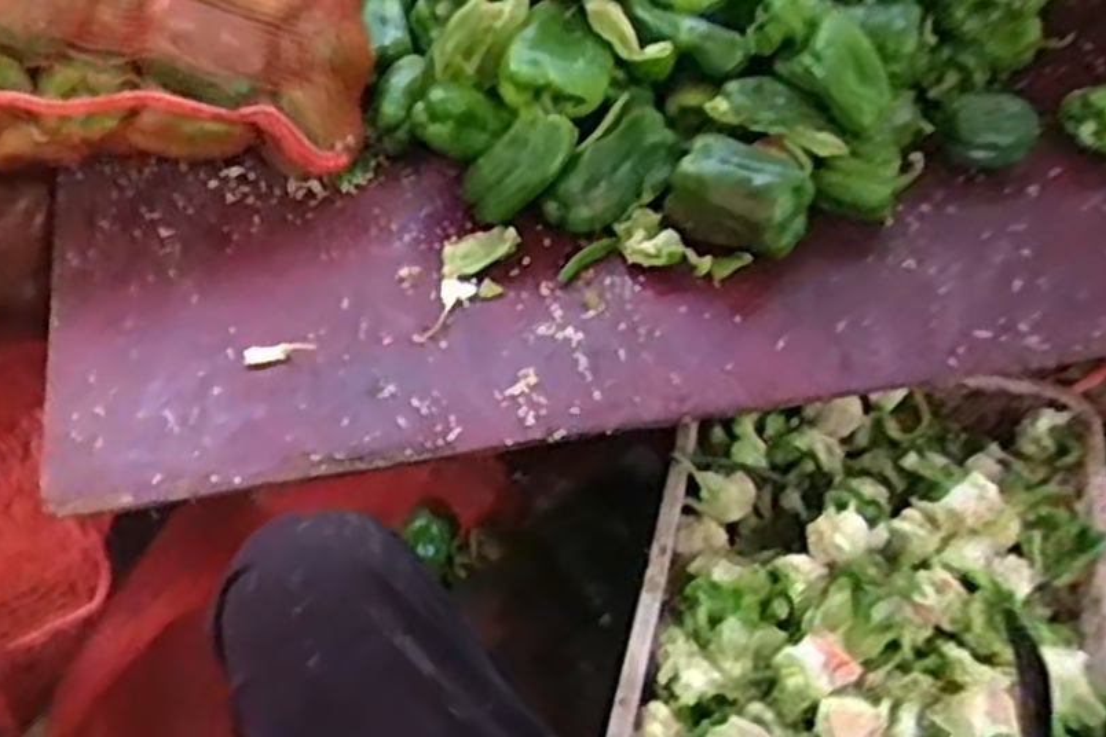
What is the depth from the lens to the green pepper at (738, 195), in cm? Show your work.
Edges: (668, 178), (808, 212)
Physical size across the line of sight ≈ 13.1 cm
Size in pixels = √((808 - 668)² + (212 - 178)²) = 144 px
Focal length ≈ 1060 px
Depth = focal length · physical size / size in pixels = 1060 · 13.1 / 144 = 96.4 cm
